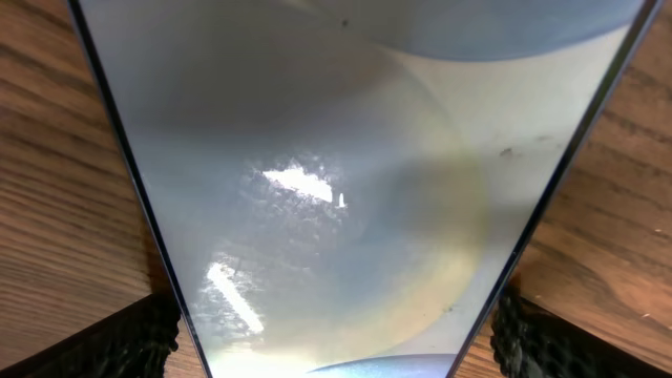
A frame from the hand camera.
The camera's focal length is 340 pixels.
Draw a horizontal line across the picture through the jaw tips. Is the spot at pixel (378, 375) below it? yes
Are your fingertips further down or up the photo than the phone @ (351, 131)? down
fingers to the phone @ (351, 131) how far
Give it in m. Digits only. 0.05
